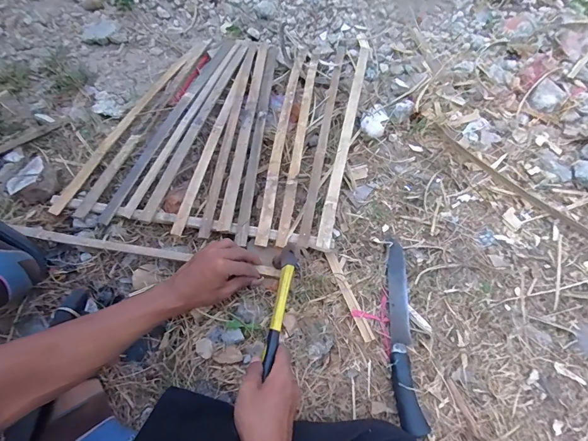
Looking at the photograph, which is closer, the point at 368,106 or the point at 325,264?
the point at 325,264

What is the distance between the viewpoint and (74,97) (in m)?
0.767

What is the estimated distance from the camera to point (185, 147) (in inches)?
27.47

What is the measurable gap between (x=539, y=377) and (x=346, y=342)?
0.928ft

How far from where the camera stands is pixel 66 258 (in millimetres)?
609

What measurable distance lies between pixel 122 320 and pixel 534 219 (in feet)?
2.280

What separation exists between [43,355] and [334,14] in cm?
90.3

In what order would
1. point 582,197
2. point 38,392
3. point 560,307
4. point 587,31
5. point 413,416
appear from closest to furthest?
point 38,392 < point 413,416 < point 560,307 < point 582,197 < point 587,31

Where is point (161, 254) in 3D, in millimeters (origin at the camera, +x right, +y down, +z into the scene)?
(-218, 55, 594)

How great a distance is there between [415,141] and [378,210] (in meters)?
0.189

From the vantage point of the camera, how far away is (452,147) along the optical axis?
73.0cm

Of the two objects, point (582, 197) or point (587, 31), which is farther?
point (587, 31)

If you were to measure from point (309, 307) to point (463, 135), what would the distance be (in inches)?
19.14

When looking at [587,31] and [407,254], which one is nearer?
[407,254]

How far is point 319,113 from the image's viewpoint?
748 mm

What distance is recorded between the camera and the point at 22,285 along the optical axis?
0.554 m

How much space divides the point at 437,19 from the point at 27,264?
3.289 ft

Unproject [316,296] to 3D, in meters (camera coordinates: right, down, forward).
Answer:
(0.036, 0.120, 0.574)

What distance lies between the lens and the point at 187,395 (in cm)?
48.3

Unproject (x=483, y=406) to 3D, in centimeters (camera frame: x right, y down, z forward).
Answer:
(26.3, 25.9, 50.4)

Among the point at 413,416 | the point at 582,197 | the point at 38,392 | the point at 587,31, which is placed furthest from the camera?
the point at 587,31

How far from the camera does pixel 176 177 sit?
2.253 feet

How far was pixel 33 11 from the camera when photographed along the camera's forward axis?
2.983 ft
